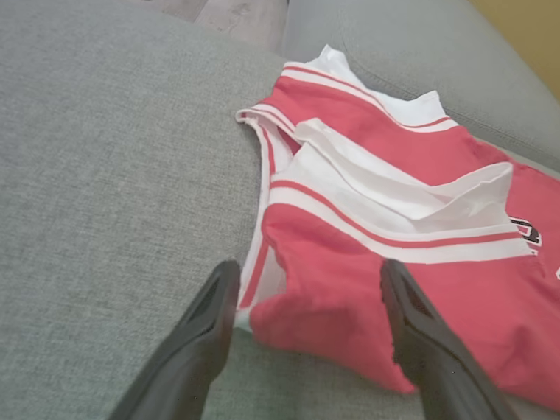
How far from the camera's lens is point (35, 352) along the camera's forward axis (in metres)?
0.108

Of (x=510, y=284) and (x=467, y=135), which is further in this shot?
(x=467, y=135)

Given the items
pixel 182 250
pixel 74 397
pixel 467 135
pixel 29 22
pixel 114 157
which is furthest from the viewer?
pixel 467 135

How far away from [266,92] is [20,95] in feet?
0.455

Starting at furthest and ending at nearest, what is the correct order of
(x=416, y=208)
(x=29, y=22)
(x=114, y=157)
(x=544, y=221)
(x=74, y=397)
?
(x=544, y=221)
(x=29, y=22)
(x=416, y=208)
(x=114, y=157)
(x=74, y=397)

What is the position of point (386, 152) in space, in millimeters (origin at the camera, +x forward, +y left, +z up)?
(239, -71, 38)

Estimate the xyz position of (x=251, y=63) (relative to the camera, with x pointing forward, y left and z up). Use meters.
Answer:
(0.286, 0.021, 0.111)

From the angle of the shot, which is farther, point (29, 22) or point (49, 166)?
point (29, 22)

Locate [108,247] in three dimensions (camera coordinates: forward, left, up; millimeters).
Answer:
(137, 63, -14)

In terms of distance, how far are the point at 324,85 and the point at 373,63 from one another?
0.291 m

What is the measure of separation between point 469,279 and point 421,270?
2.7cm

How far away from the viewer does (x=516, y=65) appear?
2.449 feet

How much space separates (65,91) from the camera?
18.9 centimetres

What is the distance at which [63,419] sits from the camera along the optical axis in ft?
0.326

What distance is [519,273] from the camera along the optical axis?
182mm

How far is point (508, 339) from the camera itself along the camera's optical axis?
0.468 ft

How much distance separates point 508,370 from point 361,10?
617 millimetres

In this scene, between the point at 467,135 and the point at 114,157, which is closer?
the point at 114,157

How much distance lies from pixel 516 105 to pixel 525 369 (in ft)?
1.833

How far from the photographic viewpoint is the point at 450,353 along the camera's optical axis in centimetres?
6.9

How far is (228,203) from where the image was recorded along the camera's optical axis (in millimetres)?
170

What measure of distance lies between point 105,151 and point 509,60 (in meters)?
0.858

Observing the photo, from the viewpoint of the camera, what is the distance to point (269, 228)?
0.140 metres
